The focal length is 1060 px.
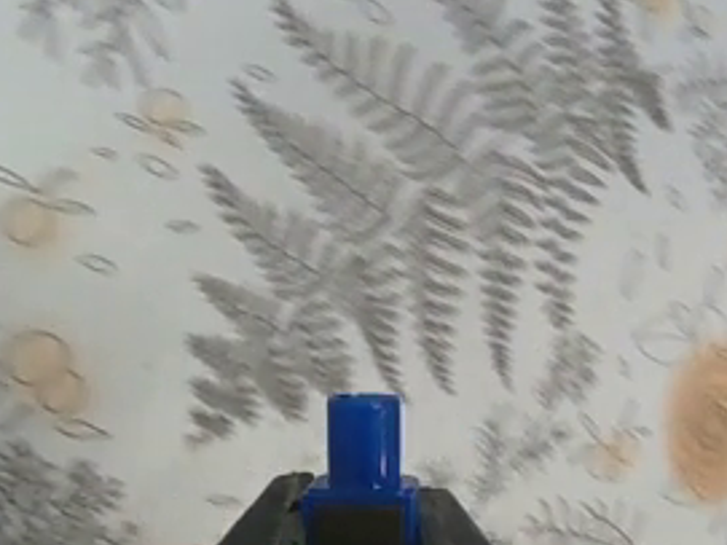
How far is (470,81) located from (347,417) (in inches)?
5.19

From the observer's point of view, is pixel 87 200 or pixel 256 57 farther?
pixel 256 57

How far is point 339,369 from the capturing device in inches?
8.80

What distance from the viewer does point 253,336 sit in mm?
212

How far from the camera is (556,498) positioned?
261mm

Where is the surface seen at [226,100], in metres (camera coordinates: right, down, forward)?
(-0.026, -0.033, 0.208)

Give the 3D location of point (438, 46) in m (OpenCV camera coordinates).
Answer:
(0.017, -0.049, 0.238)

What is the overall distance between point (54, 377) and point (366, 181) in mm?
78

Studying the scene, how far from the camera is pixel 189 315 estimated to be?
8.03 inches

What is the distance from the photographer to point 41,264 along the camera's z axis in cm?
18.8

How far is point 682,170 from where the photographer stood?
0.286 metres

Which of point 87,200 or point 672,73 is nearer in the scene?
point 87,200

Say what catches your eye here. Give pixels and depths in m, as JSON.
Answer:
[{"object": "blue pen cap", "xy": [363, 447], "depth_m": 0.129}]

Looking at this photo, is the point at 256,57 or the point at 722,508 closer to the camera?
the point at 256,57

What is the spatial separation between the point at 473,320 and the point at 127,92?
0.095 meters

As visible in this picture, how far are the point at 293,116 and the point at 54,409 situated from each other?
75 millimetres

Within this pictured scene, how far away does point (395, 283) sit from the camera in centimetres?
23.2

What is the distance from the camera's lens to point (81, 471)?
191 mm
